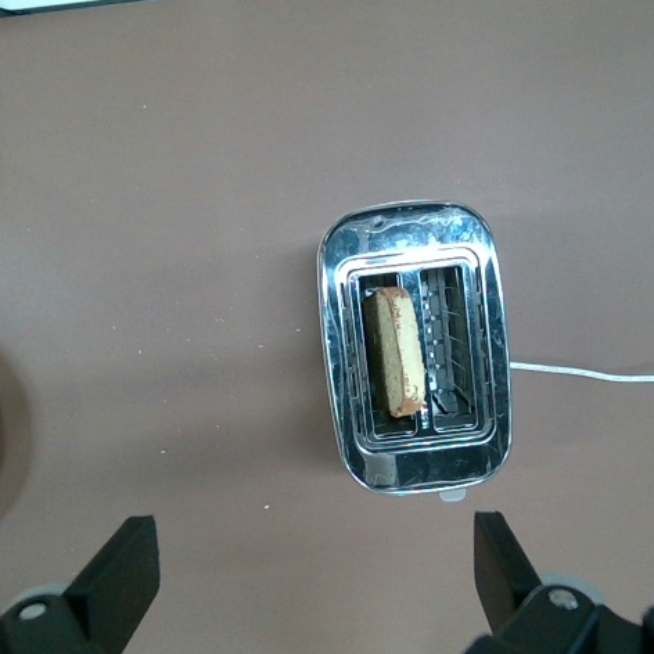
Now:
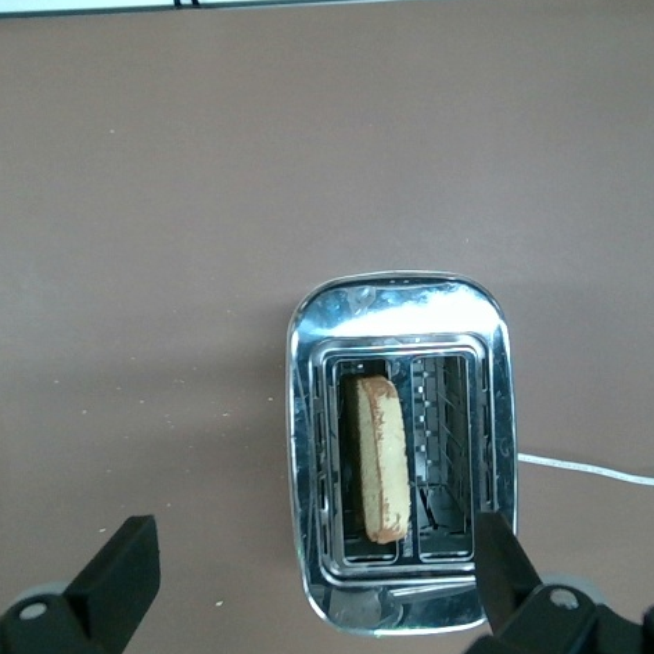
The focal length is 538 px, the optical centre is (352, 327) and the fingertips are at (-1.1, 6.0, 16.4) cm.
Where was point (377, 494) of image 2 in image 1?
[399, 373]
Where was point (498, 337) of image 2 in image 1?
[487, 248]
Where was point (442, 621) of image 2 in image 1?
[455, 478]
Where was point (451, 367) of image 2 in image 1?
[450, 281]
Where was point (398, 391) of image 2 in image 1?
[410, 294]
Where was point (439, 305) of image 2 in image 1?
[439, 225]
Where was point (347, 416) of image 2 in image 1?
[369, 323]
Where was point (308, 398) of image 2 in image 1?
[337, 308]
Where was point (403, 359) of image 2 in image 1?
[412, 271]
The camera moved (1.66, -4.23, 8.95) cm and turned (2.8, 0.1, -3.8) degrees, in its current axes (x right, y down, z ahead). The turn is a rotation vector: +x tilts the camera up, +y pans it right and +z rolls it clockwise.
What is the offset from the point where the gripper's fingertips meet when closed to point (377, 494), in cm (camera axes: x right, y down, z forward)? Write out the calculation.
Match in image 1: (399, 373)
Lens distortion: small
Without the rotation = (399, 373) rotated by (-2.8, -0.1, 3.8) degrees = (394, 403)
Shift in y = 403 - 494 = -91 px
Pixels from centre = 403 - 327 = 76 px
Depth = (focal length · move down - pixels from centre · move ahead) / shift = (538 · (-4.23) - 76 · 8.95) / (-91) = (-2275.74 - 680.2) / (-91) = -2955.94 / (-91) = 32.5 cm
Right of the camera = (x - centre x) · depth / focal length = (377 - 352) · 32.5 / 538 = 1.5 cm
Down from the camera = (y - centre y) · depth / focal length = (494 - 327) · 32.5 / 538 = 10.1 cm
Offset = (right, down, depth) - fingertips = (1.5, 10.1, 32.5) - (-1.1, 6.0, 16.4) = (2.6, 4.1, 16.1) cm
Would the fingertips close on that exact spot? no
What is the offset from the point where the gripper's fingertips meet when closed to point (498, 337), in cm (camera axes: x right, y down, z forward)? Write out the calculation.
Match in image 1: (487, 248)
Lens distortion: small
Without the rotation = (487, 248) rotated by (-2.8, -0.1, 3.8) degrees = (489, 284)
Shift in y = 284 - 337 = -53 px
Pixels from centre = 284 - 327 = -43 px
Depth = (focal length · move down - pixels from centre · move ahead) / shift = (538 · (-4.23) - (-43) · 8.95) / (-53) = (-2275.74 - (-384.85)) / (-53) = -1890.89 / (-53) = 35.7 cm
Right of the camera = (x - centre x) · depth / focal length = (498 - 352) · 35.7 / 538 = 9.7 cm
Down from the camera = (y - centre y) · depth / focal length = (337 - 327) · 35.7 / 538 = 0.7 cm
Offset = (right, down, depth) - fingertips = (9.7, 0.7, 35.7) - (-1.1, 6.0, 16.4) = (10.8, -5.3, 19.3) cm
Would the fingertips close on that exact spot? no
